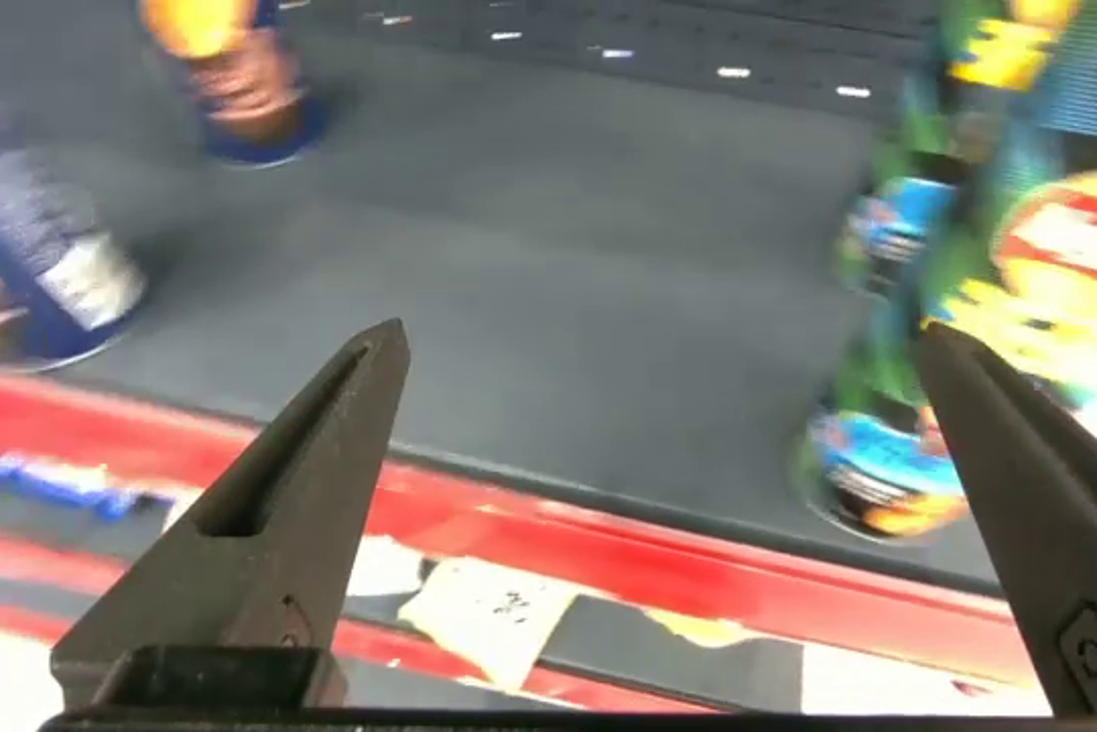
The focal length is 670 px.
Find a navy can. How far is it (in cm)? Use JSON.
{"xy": [220, 37], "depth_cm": 30.1}
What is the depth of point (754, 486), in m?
0.26
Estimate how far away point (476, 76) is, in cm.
41.6
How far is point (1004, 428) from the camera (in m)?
0.09
